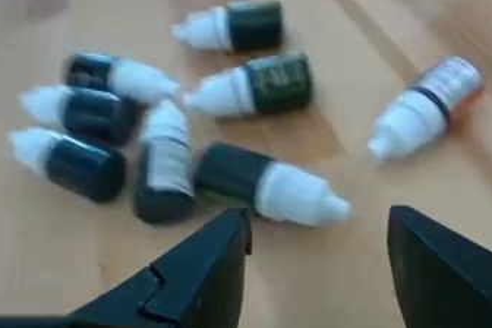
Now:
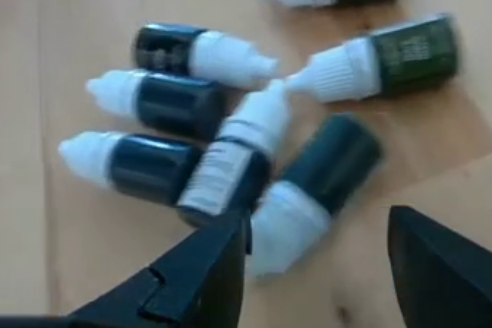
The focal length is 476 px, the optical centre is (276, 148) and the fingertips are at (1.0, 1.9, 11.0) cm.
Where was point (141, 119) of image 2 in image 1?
[67, 124]
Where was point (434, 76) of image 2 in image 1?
[296, 99]
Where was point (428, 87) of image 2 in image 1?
[294, 108]
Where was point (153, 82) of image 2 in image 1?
[77, 96]
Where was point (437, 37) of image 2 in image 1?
[295, 68]
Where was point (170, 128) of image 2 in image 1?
[91, 132]
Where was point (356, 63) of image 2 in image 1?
[235, 86]
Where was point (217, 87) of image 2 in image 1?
[129, 102]
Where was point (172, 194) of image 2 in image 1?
[93, 185]
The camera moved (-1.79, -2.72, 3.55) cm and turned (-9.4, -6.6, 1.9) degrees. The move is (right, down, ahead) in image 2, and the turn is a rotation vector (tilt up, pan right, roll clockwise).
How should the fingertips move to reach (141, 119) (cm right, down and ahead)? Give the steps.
Same point in image 1: (67, 124)
Lens distortion: small
With the camera's turn undone = (67, 124) rotated by (9.4, 6.6, -1.9) degrees = (124, 53)
Parallax in y = 53 - 119 = -66 px
Pixels from centre = 53 - 148 = -95 px
Depth = (focal length * move down - pixels from centre * move ahead) / parallax = (476 * (-2.72) - (-95) * 3.55) / (-66) = (-1294.72 - (-337.25)) / (-66) = -957.47 / (-66) = 14.5 cm
Right of the camera = (x - centre x) * depth / focal length = (141 - 276) * 14.5 / 476 = -4.1 cm
Down from the camera = (y - centre y) * depth / focal length = (119 - 148) * 14.5 / 476 = -0.9 cm
From the fingertips = (right, down, depth) - fingertips = (-4.1, -0.9, 14.5) - (1.0, 1.9, 11.0) = (-5.1, -2.8, 3.5) cm
If I closed now, would that point be between the fingertips? no
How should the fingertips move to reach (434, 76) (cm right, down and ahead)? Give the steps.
Same point in image 1: (296, 99)
Lens distortion: small
With the camera's turn undone = (296, 99) rotated by (9.4, 6.6, -1.9) degrees = (350, 15)
Parallax in x = 350 - 434 = -84 px
Pixels from centre = 350 - 276 = 74 px
Depth = (focal length * move right - pixels from centre * move ahead) / parallax = (476 * (-1.79) - 74 * 3.55) / (-84) = (-852.04 - 262.7) / (-84) = -1114.74 / (-84) = 13.3 cm
Right of the camera = (x - centre x) * depth / focal length = (434 - 276) * 13.3 / 476 = 4.4 cm
Down from the camera = (y - centre y) * depth / focal length = (76 - 148) * 13.3 / 476 = -2.0 cm
From the fingertips = (right, down, depth) - fingertips = (4.4, -2.0, 13.3) - (1.0, 1.9, 11.0) = (3.4, -3.9, 2.3) cm
If I closed now, would that point be between the fingertips? no
